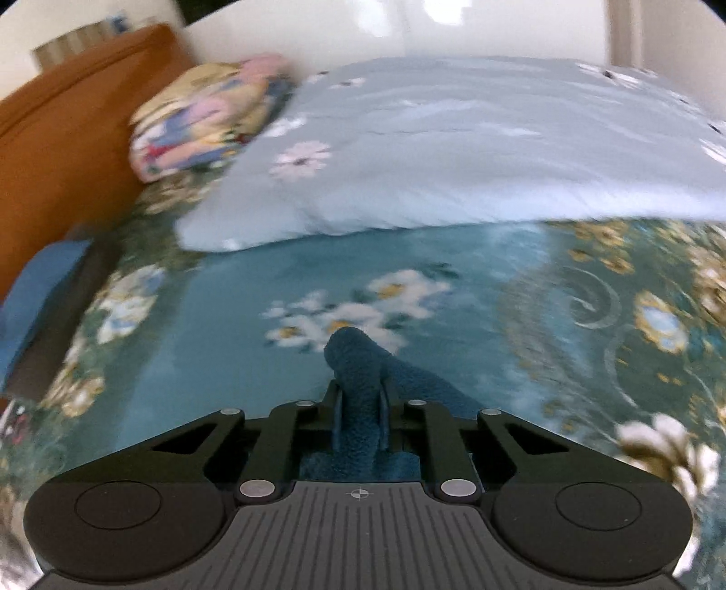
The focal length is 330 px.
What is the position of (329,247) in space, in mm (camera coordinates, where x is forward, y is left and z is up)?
(481, 43, 91)

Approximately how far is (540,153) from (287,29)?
1.44 metres

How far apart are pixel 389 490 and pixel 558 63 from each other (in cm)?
133.2

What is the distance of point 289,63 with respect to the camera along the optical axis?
1.30m

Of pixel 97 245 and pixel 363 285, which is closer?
pixel 363 285

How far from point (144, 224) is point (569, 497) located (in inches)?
37.58

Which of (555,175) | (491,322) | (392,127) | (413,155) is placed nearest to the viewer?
(491,322)

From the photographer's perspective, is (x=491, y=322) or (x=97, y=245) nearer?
(x=491, y=322)

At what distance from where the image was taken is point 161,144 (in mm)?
815

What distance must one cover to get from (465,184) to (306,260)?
245 millimetres

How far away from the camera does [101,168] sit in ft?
2.47

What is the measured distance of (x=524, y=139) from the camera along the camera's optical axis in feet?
1.55

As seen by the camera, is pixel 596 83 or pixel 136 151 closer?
pixel 596 83

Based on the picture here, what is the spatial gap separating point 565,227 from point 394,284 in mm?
251

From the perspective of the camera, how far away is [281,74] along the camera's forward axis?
1.05 m

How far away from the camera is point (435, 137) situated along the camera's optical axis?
529mm

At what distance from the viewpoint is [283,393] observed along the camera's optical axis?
35.2 cm

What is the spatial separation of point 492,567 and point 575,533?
17 millimetres

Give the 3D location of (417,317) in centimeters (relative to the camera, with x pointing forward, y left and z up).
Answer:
(36.9, -6.3, -0.7)

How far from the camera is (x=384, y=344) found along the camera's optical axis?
359 mm

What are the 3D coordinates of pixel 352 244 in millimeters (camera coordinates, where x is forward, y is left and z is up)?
(472, 9, 93)

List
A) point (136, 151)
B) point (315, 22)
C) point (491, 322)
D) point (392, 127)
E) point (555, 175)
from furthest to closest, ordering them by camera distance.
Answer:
1. point (315, 22)
2. point (136, 151)
3. point (392, 127)
4. point (555, 175)
5. point (491, 322)

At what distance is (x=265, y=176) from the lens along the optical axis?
0.57m
